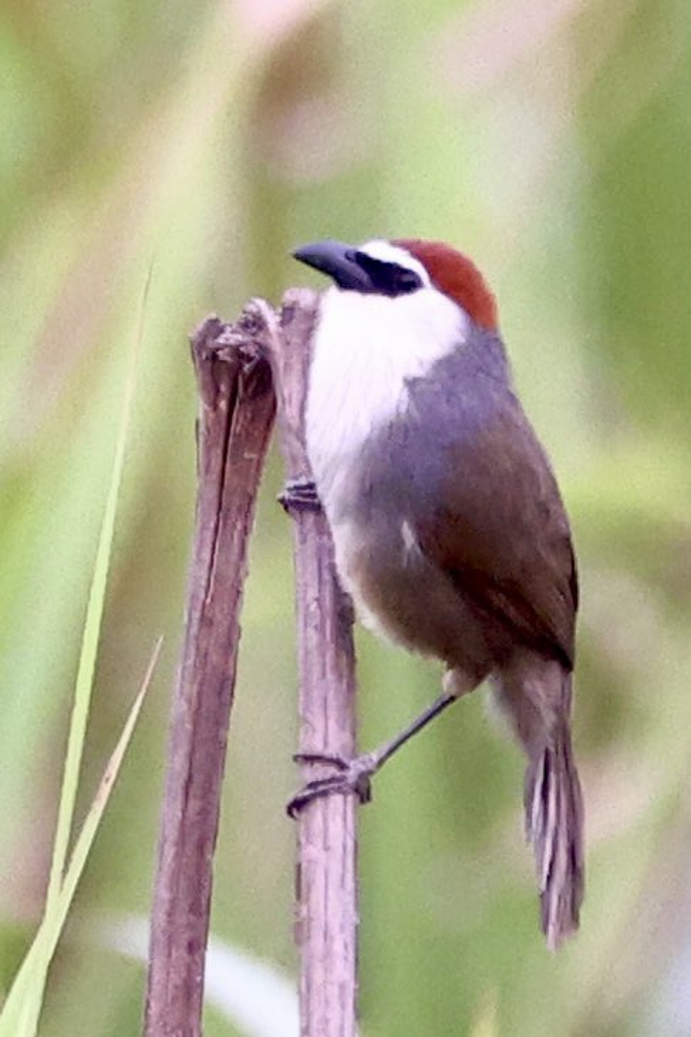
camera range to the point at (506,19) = 61.2 cm
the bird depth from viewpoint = 55.6 cm
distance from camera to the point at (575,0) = 60.4 cm
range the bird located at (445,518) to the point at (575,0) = 12.1 cm
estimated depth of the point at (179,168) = 57.0 cm
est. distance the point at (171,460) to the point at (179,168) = 7.7 cm
